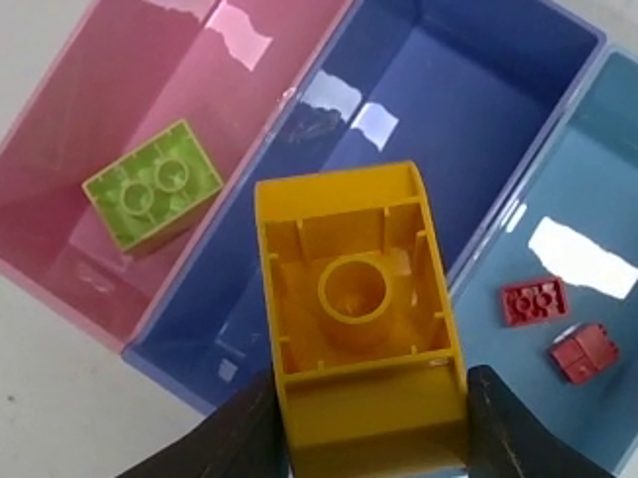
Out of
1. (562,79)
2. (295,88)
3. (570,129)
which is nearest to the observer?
(295,88)

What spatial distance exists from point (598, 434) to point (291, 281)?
163mm

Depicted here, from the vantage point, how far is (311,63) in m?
0.247

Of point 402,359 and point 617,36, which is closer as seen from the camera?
point 402,359

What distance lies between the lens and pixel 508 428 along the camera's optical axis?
0.338ft

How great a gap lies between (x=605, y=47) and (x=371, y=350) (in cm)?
14.2

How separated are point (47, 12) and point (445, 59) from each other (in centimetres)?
17.0

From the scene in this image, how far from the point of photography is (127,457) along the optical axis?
319 millimetres

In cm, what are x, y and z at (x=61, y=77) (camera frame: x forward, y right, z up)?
(26.8, -8.4, 5.3)

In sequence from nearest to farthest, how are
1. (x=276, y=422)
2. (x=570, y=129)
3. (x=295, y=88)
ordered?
1. (x=276, y=422)
2. (x=295, y=88)
3. (x=570, y=129)

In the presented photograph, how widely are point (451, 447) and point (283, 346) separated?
0.114 ft

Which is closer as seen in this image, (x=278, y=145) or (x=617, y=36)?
(x=278, y=145)

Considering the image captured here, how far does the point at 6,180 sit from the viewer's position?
0.273 metres

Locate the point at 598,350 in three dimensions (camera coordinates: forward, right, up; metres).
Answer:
(0.273, 0.103, -0.041)

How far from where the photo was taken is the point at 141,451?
31.8 centimetres

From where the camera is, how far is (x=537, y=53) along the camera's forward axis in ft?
0.881

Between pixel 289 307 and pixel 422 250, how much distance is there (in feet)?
0.087

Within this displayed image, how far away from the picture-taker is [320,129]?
28.3cm

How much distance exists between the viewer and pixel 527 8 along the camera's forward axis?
245mm

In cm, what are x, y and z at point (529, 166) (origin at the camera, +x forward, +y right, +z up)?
(23.1, 6.4, 2.2)

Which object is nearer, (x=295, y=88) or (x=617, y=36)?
(x=295, y=88)

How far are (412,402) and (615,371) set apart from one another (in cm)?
18.0

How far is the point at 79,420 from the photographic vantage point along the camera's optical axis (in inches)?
12.75
